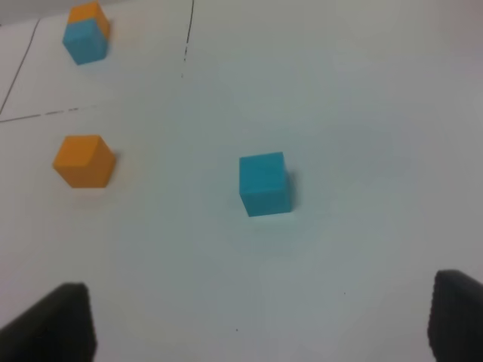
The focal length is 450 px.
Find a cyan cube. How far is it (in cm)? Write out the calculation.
Pixel: (263, 185)
Opposite edges: (260, 155), (268, 214)
Span in pixels = √((268 − 260)² + (214 − 155)²) = 60 px
Real span ≈ 5.4 cm
Depth = focal length × real span / span in pixels = 450 × 5.4 / 60 = 40.5 cm
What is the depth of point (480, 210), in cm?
38.2
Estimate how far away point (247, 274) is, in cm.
38.1
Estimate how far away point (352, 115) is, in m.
0.472
